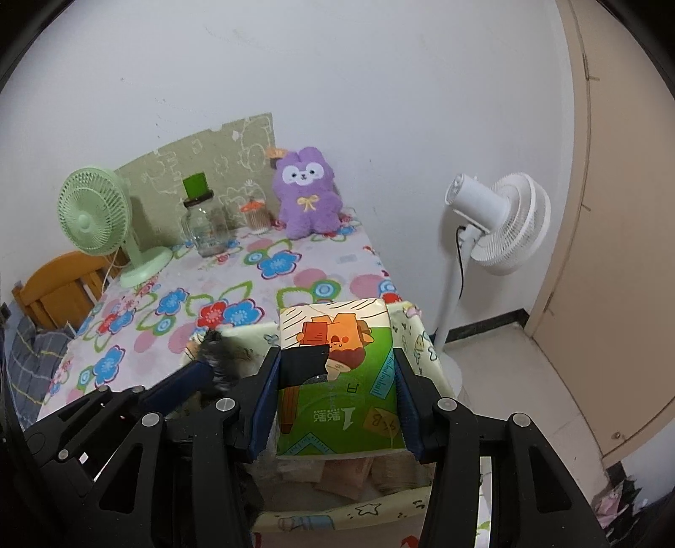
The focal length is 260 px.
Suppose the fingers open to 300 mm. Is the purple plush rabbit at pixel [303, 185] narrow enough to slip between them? Yes.
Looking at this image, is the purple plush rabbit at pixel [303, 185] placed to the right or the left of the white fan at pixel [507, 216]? Left.
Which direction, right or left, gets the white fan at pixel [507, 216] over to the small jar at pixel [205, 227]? Left.
